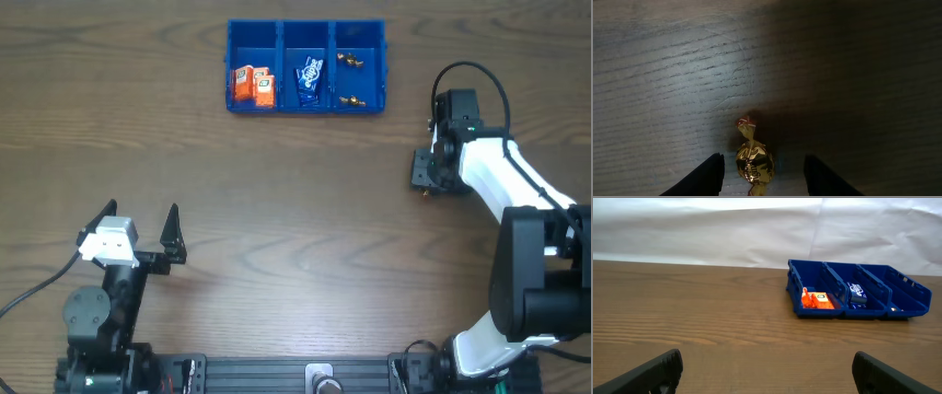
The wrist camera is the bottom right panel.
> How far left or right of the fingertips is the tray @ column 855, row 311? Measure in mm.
181 right
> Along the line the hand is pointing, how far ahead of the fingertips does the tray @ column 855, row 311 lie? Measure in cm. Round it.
27
